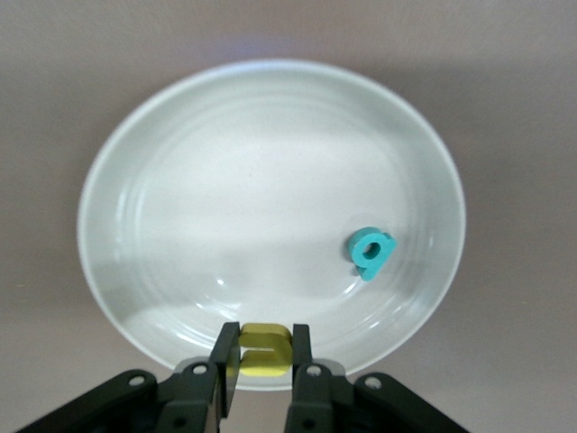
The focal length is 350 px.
The spot at column 412, row 101 is how far from the camera, in inches? A rough figure will do. Digits only.
Answer:
7
Does the spot at column 393, row 135 appear deeper in the image than the spot at column 365, row 222? Return a boolean.
Answer:
false
Which one is more in the foreground, the spot at column 201, row 212 or the spot at column 160, row 91?
Answer:
spot at column 160, row 91
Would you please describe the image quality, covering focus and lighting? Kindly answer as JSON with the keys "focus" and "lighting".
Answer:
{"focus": "slightly soft", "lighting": "diffuse, with a few bright reflections"}
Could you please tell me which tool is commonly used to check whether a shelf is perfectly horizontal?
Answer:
A spirit level
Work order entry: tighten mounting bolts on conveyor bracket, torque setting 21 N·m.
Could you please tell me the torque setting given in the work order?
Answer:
21 N·m
camera to the beige plate at column 226, row 180 distance pls
In inches, please. A rough figure will do. Digits only.
Answer:
7
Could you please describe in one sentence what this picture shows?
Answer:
A black gripper holds a yellow object at the edge of a round white dish that contains a small teal piece shaped like a number, all on a plain greyish-beige surface.
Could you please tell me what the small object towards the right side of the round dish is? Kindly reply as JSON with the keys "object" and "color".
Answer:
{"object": "piece shaped like the number 9", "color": "teal"}
